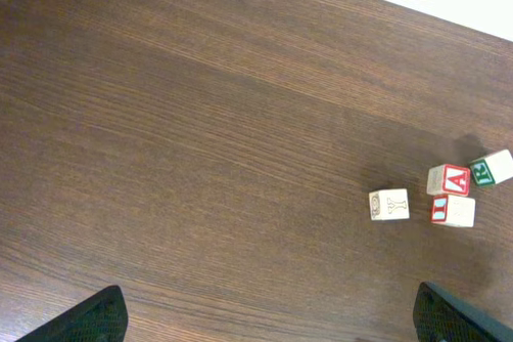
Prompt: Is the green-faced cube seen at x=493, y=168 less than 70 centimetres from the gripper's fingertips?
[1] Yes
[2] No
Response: [1] Yes

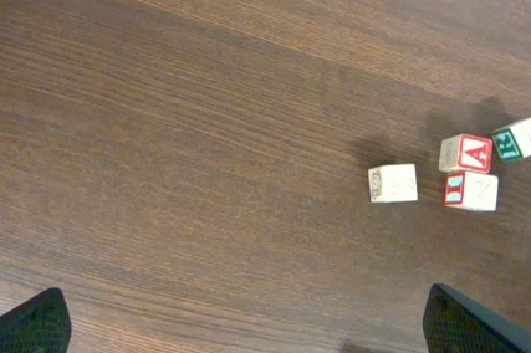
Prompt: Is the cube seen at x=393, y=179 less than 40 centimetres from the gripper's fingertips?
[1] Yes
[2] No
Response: [1] Yes

